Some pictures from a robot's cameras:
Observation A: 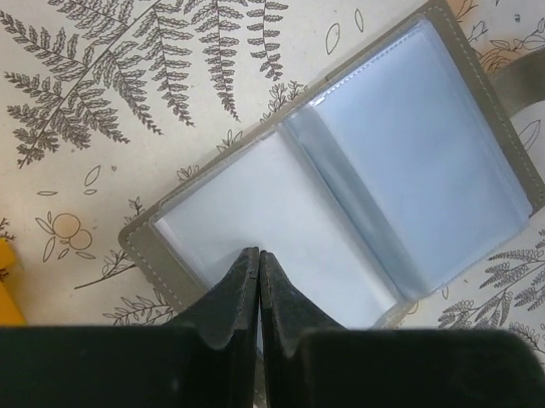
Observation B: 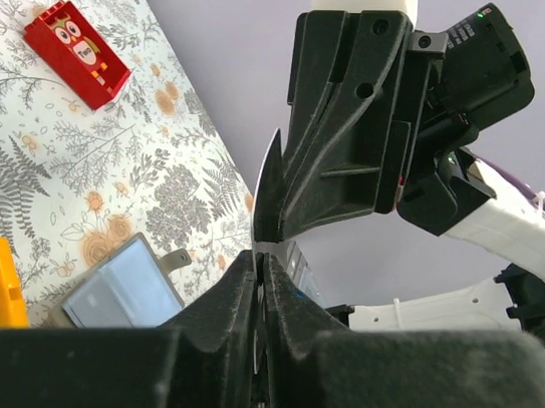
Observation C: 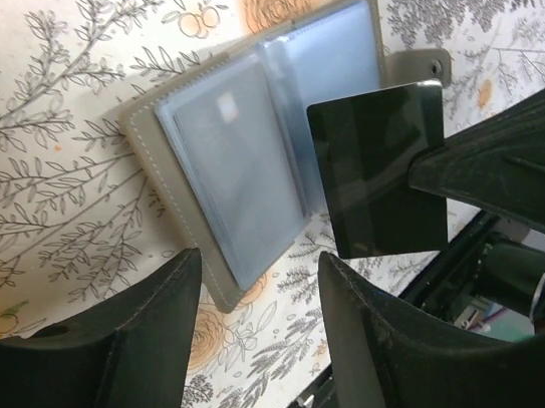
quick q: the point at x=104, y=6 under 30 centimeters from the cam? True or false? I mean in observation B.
False.
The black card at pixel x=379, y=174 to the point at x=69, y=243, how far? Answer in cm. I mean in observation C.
14
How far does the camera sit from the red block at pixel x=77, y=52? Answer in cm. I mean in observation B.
42
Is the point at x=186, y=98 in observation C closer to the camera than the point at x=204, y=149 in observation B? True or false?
True.
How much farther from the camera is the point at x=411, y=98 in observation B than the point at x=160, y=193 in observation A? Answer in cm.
6
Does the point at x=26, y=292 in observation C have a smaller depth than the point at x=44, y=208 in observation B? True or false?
True.
